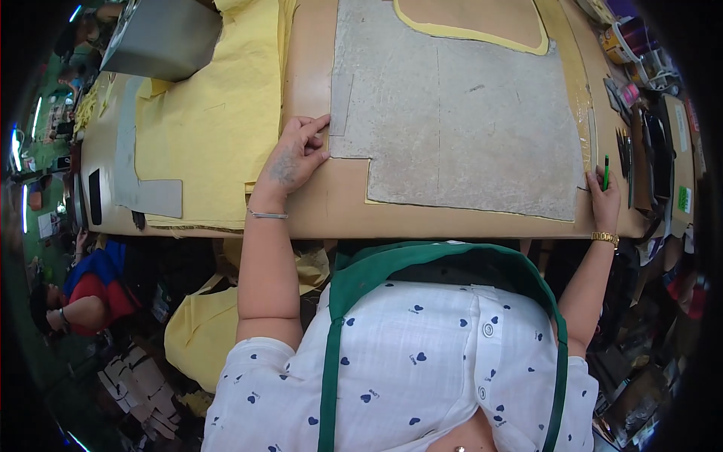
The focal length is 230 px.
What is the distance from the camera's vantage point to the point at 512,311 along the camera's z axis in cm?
16.3

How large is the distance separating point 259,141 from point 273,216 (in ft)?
0.42

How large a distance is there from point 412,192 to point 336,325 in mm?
202

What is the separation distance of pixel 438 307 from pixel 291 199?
26.0 cm

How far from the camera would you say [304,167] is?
0.27m

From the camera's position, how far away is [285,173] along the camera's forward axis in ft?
0.83

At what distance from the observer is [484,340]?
0.14m

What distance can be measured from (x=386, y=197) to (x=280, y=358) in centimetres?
23.5

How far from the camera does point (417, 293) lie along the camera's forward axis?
0.19 metres

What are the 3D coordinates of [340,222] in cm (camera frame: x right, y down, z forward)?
(-2.7, -1.2, 33.3)

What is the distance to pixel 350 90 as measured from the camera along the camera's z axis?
28.4 centimetres

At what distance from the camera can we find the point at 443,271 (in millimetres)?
241

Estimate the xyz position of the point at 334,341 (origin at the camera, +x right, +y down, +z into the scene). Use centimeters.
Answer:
(-1.9, 8.3, 16.0)

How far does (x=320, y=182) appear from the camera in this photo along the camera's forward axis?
327 millimetres

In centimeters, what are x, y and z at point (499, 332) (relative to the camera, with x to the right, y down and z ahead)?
(11.4, 8.3, 15.0)

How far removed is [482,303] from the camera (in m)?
0.17
